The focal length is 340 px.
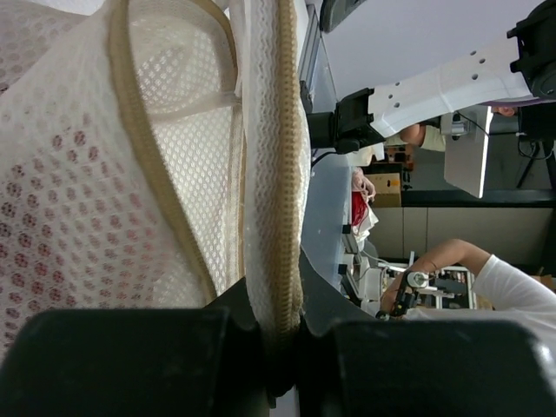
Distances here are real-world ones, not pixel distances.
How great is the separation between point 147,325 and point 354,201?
1.382m

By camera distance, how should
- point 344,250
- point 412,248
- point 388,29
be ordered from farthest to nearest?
1. point 412,248
2. point 344,250
3. point 388,29

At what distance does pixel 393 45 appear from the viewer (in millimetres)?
764

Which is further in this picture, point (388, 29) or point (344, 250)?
point (344, 250)

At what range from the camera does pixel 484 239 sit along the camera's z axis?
393.2 cm

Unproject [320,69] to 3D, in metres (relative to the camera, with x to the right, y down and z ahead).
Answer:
(0.086, -0.317, 0.771)

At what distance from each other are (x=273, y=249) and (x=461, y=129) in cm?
116.7

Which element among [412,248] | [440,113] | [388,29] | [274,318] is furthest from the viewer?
[412,248]

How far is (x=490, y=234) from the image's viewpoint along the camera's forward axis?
3.895m

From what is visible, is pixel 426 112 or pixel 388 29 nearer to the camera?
pixel 426 112

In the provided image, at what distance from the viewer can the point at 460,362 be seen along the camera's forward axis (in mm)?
31

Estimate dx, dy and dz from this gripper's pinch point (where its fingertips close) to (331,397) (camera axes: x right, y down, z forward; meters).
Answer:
(0.004, 0.000, -0.115)

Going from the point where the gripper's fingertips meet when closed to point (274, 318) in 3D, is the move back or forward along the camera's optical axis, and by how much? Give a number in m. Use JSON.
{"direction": "back", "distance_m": 0.077}

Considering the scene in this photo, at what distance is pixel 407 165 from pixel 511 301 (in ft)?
12.822

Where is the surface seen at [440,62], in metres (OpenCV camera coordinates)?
(0.367, -0.338, 0.778)

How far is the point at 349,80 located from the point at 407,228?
371.1 cm

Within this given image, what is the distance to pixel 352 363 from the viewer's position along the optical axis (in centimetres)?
3.1

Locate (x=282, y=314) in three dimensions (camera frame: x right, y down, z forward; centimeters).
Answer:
(0.0, 2.6, 8.2)

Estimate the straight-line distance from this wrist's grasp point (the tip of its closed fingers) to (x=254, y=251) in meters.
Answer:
0.074

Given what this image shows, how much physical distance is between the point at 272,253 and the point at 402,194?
4.529 meters

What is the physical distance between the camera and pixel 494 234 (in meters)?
3.873

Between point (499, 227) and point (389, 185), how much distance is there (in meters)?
1.310

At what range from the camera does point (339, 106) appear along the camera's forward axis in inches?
22.42

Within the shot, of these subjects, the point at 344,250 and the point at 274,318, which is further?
the point at 344,250

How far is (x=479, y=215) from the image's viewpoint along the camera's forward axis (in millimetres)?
3905

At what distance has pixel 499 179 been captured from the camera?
396.9 centimetres

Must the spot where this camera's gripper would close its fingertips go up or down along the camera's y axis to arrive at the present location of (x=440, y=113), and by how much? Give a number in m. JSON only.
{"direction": "up", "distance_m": 0.151}
